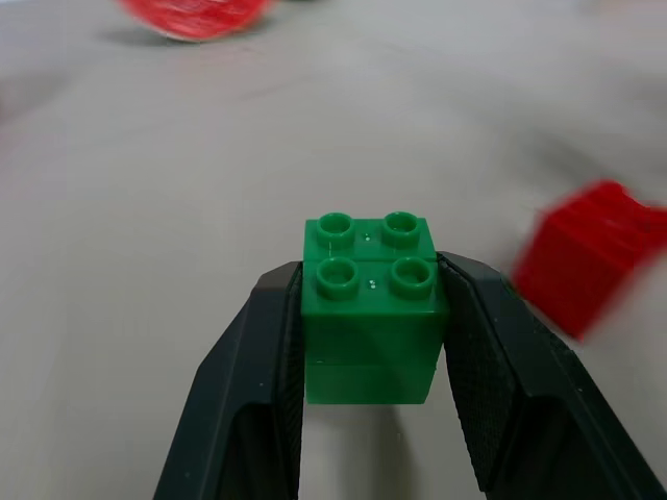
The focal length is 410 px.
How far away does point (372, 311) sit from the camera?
3.25 inches

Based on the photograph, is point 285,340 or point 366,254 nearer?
point 285,340

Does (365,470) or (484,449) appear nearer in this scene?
(484,449)

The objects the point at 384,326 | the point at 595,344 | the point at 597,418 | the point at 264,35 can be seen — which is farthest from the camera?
the point at 264,35

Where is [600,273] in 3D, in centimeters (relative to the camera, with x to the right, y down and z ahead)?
(7.5, 0.6, 11.4)

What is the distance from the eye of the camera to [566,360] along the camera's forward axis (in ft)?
0.203

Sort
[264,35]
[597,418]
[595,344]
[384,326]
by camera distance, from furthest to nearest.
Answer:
[264,35], [595,344], [384,326], [597,418]

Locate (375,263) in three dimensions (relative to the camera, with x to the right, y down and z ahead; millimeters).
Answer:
(9, 2, 93)

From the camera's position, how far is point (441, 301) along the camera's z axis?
0.085 metres

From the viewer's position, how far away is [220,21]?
1.080ft

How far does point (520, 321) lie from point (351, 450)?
5.8cm

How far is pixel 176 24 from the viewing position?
0.318 meters

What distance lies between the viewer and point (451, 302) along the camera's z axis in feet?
0.273

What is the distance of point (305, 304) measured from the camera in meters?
0.084

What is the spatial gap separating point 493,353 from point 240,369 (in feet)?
0.128

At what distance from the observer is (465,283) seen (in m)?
0.076

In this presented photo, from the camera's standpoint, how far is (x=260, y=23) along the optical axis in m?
0.364

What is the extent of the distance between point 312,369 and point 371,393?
0.019m

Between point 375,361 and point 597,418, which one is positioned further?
point 375,361

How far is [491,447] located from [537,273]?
0.077 m

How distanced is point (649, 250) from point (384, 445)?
89 mm

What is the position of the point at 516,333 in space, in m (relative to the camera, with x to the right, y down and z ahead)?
(0.029, 0.013, 0.064)

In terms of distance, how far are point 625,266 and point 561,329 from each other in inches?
1.30
